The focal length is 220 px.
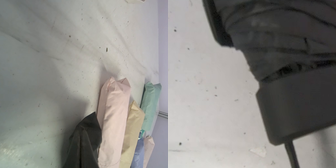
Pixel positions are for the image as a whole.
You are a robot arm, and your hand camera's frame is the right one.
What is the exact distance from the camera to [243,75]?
139 millimetres

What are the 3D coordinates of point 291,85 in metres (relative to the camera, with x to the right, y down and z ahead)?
(0.016, 0.001, 0.090)

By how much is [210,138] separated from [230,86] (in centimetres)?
3.0

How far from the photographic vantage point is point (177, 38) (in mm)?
161

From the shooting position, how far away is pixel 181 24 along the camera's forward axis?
0.532ft

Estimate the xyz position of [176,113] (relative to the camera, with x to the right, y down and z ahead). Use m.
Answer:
(-0.042, 0.018, 0.148)

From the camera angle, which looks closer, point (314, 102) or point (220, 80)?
point (314, 102)

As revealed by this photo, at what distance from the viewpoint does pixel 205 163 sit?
13.4 centimetres

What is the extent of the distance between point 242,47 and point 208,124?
0.06m

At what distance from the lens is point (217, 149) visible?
13.3 cm

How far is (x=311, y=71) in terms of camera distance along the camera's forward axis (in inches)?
3.58

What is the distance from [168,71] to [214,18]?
6.1 cm

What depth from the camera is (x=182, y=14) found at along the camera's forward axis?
16.4cm

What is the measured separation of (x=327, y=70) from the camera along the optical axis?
0.09 meters

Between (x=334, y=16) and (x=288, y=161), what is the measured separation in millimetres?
73

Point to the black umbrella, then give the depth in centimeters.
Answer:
(312, 97), 8.8 centimeters
